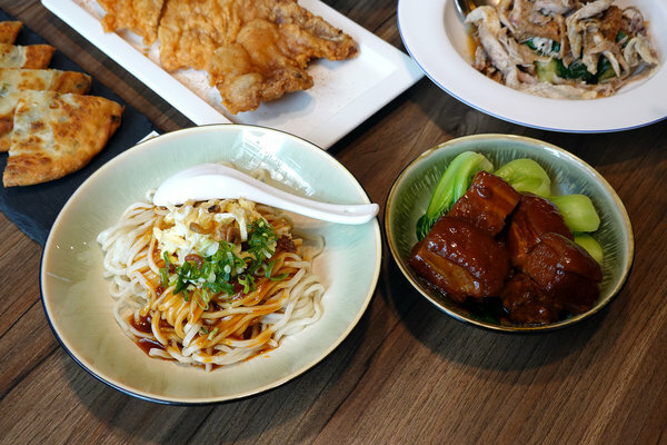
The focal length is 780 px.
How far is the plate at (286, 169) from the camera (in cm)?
50.9
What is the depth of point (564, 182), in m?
0.494
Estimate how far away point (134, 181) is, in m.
0.479
